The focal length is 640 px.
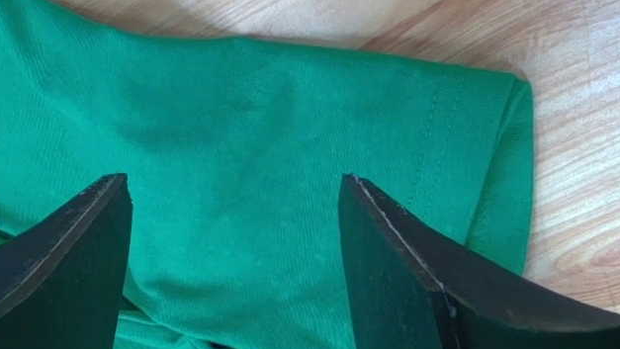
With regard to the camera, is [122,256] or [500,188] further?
[500,188]

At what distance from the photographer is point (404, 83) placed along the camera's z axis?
8.05 inches

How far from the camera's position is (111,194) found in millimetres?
125

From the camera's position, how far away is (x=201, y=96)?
9.05 inches

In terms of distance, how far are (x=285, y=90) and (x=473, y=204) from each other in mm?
71

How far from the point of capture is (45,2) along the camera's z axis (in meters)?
0.236

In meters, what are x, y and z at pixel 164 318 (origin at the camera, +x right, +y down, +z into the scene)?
(-0.059, 0.058, 0.257)

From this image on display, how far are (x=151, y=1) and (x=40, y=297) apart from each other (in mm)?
167

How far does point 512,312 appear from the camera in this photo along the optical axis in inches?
2.87

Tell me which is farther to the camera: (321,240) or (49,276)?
(321,240)

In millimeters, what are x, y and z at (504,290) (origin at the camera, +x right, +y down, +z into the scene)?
(23, 14, 83)

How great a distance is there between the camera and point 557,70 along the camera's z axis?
196mm

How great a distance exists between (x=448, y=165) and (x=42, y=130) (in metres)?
0.164

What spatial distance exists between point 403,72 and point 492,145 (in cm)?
3.5

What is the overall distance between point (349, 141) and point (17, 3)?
14.3 cm

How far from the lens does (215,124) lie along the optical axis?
0.759ft

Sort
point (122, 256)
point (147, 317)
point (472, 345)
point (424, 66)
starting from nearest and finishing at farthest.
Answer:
1. point (472, 345)
2. point (122, 256)
3. point (424, 66)
4. point (147, 317)

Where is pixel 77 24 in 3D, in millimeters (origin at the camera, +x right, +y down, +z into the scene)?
(-90, -58, 234)

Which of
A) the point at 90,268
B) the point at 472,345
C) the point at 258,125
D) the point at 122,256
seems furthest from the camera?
the point at 258,125

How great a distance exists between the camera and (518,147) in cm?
20.4

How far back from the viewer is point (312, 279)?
0.241 meters

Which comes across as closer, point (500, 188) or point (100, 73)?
point (500, 188)

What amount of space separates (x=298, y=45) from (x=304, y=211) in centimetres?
5.9
